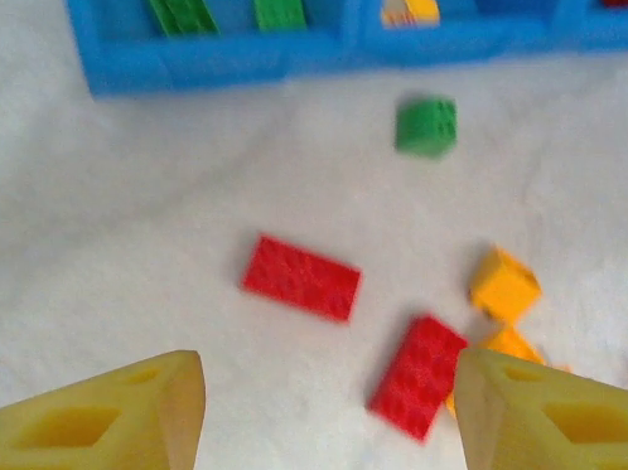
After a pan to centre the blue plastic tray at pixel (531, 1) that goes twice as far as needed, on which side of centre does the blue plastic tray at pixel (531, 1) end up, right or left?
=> Left.
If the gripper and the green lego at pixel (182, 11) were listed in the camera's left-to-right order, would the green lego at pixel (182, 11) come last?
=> No.
